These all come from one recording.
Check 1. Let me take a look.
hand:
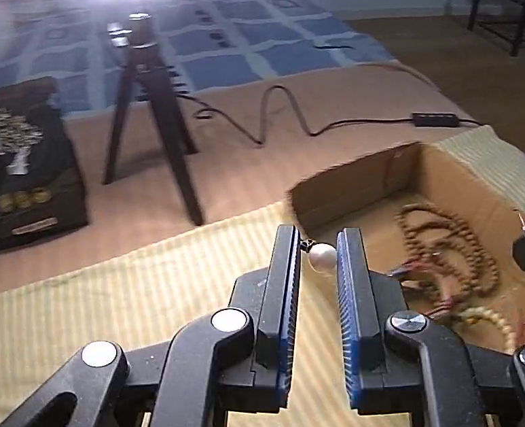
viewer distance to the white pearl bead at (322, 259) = 5.6 inches
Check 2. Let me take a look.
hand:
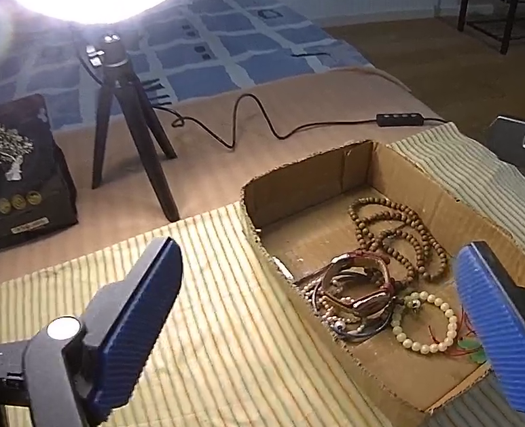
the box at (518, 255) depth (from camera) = 12.2 inches
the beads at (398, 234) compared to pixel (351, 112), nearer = the beads at (398, 234)
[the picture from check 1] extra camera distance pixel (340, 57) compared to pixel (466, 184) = 13.9 inches
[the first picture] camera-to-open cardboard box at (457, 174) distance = 14.3 inches
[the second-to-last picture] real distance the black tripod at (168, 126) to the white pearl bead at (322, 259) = 10.6 inches
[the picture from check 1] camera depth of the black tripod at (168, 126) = 14.6 inches
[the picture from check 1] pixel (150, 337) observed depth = 12.3 inches
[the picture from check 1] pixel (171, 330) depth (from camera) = 12.5 inches
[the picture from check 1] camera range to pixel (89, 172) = 18.1 inches
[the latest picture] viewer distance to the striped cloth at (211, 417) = 11.4 inches
